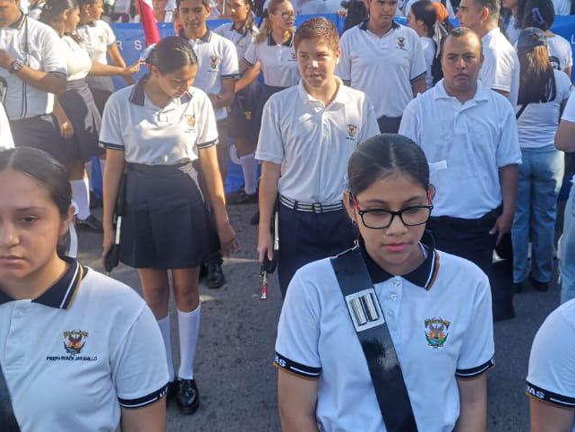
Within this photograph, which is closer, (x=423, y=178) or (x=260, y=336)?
(x=423, y=178)

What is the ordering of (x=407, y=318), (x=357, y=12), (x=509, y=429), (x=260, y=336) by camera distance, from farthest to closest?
(x=357, y=12)
(x=260, y=336)
(x=509, y=429)
(x=407, y=318)

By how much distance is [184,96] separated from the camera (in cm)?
440

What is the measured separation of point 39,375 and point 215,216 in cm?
252

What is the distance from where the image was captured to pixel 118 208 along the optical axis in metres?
4.45

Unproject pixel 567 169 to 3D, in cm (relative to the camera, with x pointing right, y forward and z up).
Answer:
(244, 666, 40)

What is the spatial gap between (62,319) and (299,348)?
59 cm

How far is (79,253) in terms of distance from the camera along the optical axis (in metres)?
6.79

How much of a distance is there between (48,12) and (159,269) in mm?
3319

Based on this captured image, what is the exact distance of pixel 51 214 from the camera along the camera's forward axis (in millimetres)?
2086

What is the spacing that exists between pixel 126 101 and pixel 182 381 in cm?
156

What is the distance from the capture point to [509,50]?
5513 millimetres

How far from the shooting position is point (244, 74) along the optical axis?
737cm

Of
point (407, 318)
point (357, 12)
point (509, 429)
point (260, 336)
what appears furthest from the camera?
point (357, 12)

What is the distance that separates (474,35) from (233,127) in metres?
3.84

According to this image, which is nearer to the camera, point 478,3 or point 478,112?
point 478,112

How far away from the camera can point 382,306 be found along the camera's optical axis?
2.02 m

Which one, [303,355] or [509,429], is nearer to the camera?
[303,355]

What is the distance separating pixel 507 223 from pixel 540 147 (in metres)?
1.37

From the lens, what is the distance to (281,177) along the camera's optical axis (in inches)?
170

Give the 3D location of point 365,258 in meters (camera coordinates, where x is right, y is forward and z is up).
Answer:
(0.21, 2.07, -0.11)

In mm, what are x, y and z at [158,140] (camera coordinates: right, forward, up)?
(-682, 4292, 405)

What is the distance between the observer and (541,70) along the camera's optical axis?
217 inches
